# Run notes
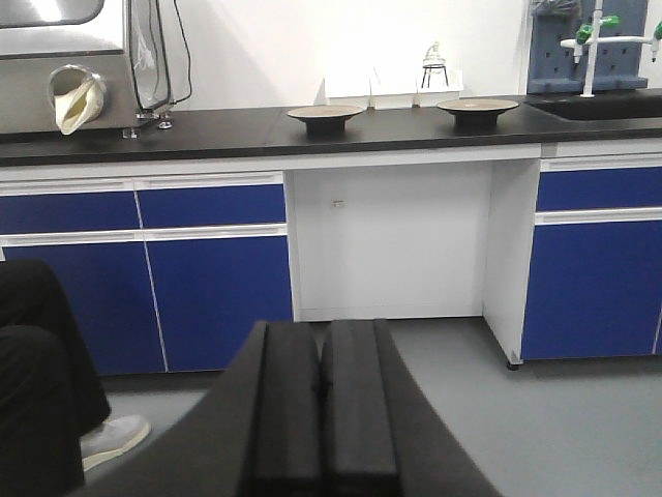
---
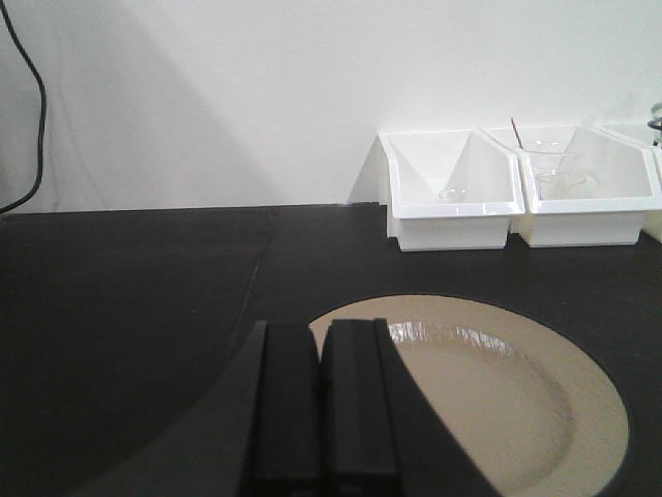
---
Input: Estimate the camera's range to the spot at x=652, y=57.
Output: roughly 0.76 m
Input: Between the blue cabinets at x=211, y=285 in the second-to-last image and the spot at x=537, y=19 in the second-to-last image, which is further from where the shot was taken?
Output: the spot at x=537, y=19 in the second-to-last image
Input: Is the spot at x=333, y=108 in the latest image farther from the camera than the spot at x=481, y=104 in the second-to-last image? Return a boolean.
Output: false
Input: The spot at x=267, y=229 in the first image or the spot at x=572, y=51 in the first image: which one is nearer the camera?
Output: the spot at x=267, y=229 in the first image
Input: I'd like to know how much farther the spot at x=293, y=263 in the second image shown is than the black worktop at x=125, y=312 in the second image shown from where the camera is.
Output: roughly 0.09 m
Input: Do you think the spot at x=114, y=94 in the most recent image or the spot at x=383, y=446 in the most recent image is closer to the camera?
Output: the spot at x=383, y=446 in the most recent image
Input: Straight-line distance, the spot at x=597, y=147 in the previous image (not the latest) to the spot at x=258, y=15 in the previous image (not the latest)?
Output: roughly 1.23 m
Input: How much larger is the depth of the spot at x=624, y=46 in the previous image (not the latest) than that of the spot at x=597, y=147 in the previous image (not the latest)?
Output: roughly 0.57 m
